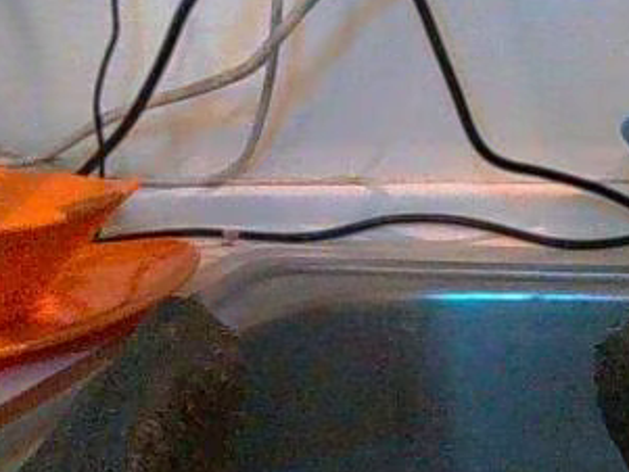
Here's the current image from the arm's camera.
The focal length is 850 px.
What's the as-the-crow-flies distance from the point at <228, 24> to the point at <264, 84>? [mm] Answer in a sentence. The distance separating the point at <228, 24> and the point at <264, 84> is roughly 46 mm.
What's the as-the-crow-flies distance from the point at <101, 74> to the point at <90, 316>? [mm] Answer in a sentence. The distance separating the point at <101, 74> and the point at <90, 316> is roughly 216 mm.
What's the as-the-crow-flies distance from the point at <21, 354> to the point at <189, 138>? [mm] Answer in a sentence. The distance separating the point at <21, 354> and the point at <189, 138> is roughly 236 mm.
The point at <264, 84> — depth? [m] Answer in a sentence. Seen from the camera, the point at <264, 84> lies at a depth of 0.511 m.
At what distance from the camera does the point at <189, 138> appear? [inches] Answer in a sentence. The estimated depth of the point at <189, 138> from the camera is 22.2 in.
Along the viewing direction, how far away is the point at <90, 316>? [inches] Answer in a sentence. The distance between the lens and the point at <90, 316> is 15.0 in.
